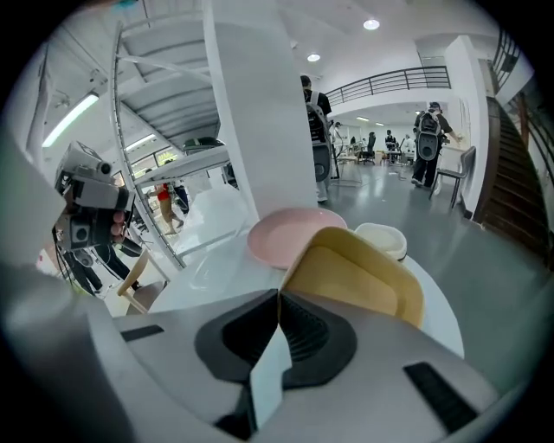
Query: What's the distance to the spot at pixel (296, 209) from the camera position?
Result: 42.7 cm
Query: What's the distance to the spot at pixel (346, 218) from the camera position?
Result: 127.8 cm
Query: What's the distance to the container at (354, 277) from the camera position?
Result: 13.9 cm
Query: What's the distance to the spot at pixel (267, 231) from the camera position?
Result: 39.3 cm
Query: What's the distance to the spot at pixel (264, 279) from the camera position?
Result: 25.5 cm
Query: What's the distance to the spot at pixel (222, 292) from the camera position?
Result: 23.7 cm
